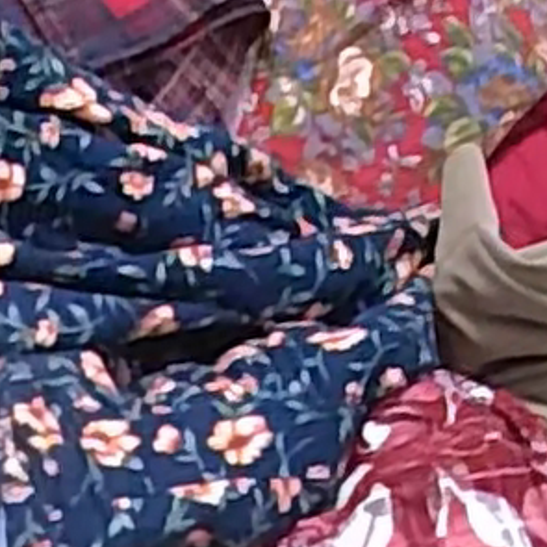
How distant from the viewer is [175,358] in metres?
0.503

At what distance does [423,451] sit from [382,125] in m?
0.226

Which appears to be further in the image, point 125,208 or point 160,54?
point 160,54

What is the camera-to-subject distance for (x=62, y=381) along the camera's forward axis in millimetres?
442

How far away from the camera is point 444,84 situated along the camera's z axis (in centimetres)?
64.2

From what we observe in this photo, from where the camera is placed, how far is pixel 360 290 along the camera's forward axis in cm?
52.5

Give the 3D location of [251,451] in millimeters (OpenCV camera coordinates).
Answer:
(-8, 61, 441)

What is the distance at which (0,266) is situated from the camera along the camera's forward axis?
0.482m

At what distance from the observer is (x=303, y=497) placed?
1.483 feet

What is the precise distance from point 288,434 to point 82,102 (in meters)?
0.153

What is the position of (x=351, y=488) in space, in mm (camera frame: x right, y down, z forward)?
(28, 79, 471)

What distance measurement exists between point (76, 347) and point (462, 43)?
0.283 m

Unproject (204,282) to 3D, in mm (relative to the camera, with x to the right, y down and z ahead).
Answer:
(-27, 4, 494)

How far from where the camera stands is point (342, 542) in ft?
1.459

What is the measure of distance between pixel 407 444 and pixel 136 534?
0.351ft

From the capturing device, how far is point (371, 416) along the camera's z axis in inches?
18.96

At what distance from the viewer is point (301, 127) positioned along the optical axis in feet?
2.029

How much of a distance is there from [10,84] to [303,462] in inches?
7.23

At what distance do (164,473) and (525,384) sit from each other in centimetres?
18.6
